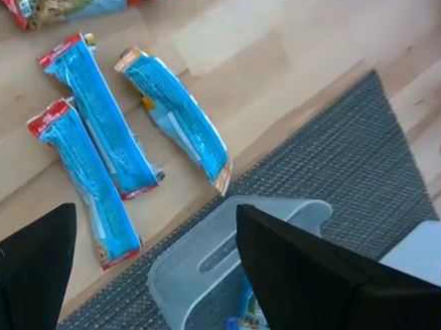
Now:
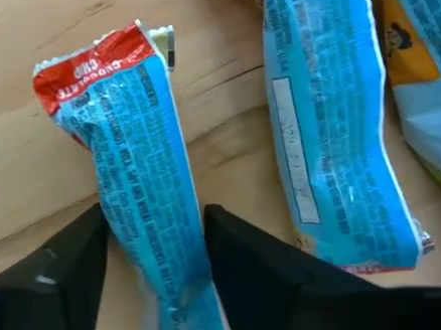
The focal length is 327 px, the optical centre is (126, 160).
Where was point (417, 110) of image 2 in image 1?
[156, 118]
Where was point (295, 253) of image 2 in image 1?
on the gripper
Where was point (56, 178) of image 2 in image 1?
[14, 174]
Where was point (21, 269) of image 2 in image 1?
on the gripper
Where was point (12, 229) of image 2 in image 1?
out of view
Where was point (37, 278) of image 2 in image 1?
on the gripper
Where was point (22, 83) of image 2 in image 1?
out of view
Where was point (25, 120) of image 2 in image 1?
out of view
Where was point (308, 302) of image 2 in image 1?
on the gripper
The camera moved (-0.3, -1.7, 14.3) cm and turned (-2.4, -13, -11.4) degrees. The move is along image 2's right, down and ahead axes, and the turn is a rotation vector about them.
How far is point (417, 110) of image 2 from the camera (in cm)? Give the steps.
In image 1: (156, 118)
Lens distortion: small
Without the rotation = (156, 118) rotated by (2.4, 13, 11.4) degrees = (244, 116)
Parallax in x = 244 - 417 = -173 px
Pixels from centre = 244 - 126 = 118 px
Depth = (focal length · move right - pixels from centre · move ahead) / parallax = (327 · (-0.3) - 118 · 14.3) / (-173) = (-98.1 - 1687.4) / (-173) = -1785.5 / (-173) = 10.3 cm
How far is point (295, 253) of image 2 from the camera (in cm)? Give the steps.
In image 1: it moves with the camera, so can't triangulate
Depth ≈ 7.0 cm
